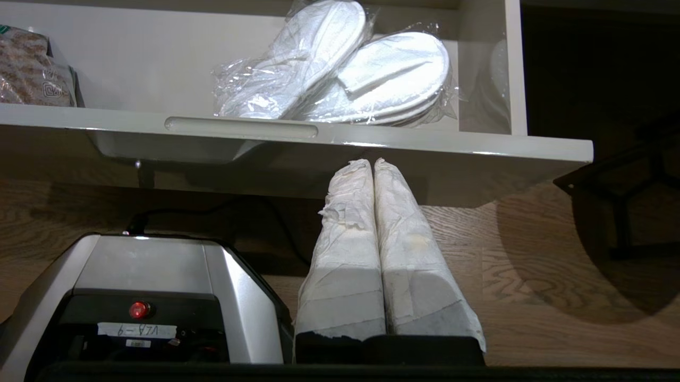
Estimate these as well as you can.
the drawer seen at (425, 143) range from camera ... 0.27 m.
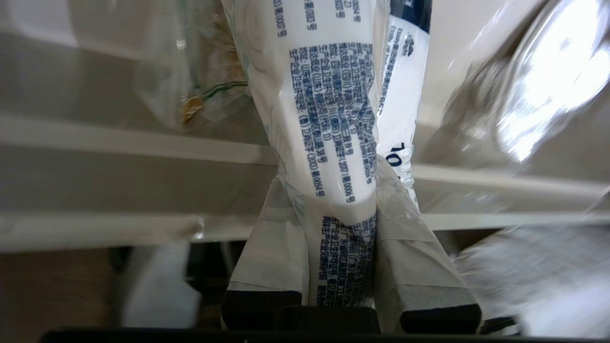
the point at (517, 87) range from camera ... 0.46 m.
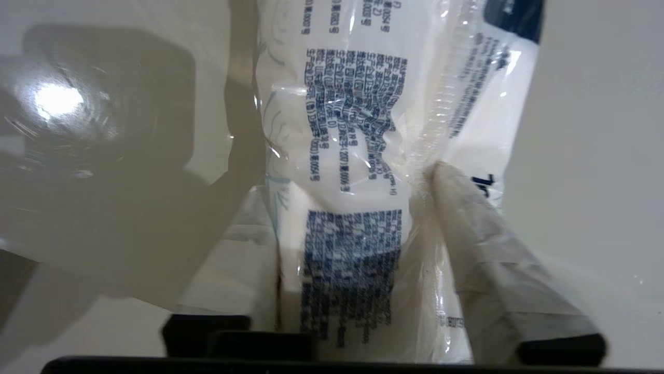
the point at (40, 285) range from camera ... 0.31 m.
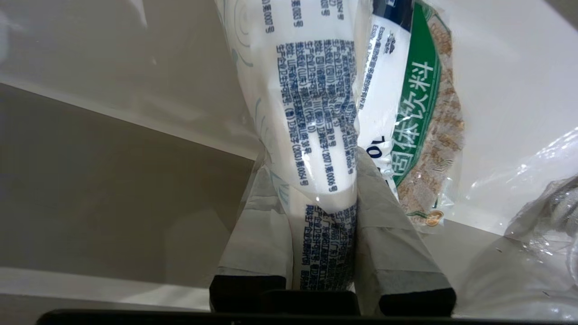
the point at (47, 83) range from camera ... 0.24 m.
